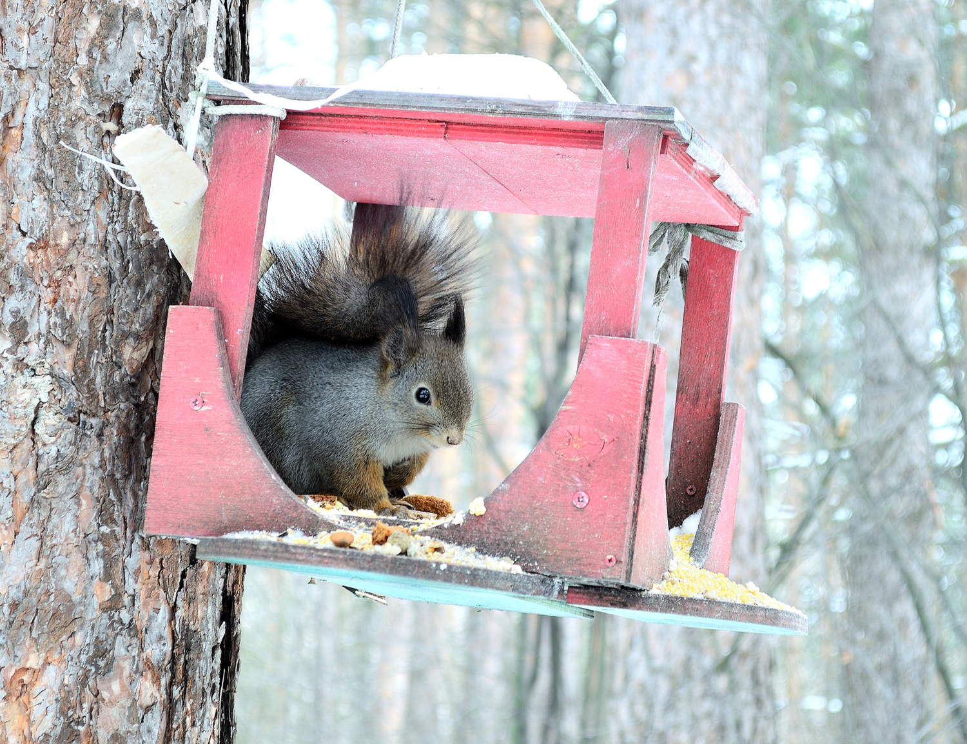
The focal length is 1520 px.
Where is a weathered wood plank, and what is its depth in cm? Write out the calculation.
Position in the image: (471, 106)
Opposite edges: (208, 91), (684, 118)
Size in the image = √((684 - 208)² + (118 - 91)²) = 477 px
Physical size ≈ 29.0 cm
Distance from the camera = focal length · physical size / size in the image = 1520 · 29.0 / 477 = 92.4 cm
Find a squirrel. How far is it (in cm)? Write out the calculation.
Position in the image: (363, 354)
Opposite edges: (325, 490), (400, 209)
Size in the image = √((400 - 325)² + (490 - 209)²) = 291 px
Physical size ≈ 21.5 cm
Distance from the camera = focal length · physical size / size in the image = 1520 · 21.5 / 291 = 112.3 cm
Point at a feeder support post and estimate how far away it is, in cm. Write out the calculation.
Position in the image: (701, 374)
Opposite edges: (678, 525), (730, 228)
Size in the image = √((730 - 678)² + (525 - 228)²) = 302 px
Physical size ≈ 23.3 cm
Distance from the camera = focal length · physical size / size in the image = 1520 · 23.3 / 302 = 117.3 cm
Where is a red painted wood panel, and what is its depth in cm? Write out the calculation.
Position in the image: (487, 167)
Opposite edges: (278, 148), (738, 210)
Size in the image = √((738 - 278)² + (210 - 148)²) = 464 px
Physical size ≈ 31.8 cm
Distance from the camera = focal length · physical size / size in the image = 1520 · 31.8 / 464 = 104.2 cm
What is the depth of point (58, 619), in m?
0.954
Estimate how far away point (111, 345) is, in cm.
98.3
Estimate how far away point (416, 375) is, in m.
1.142
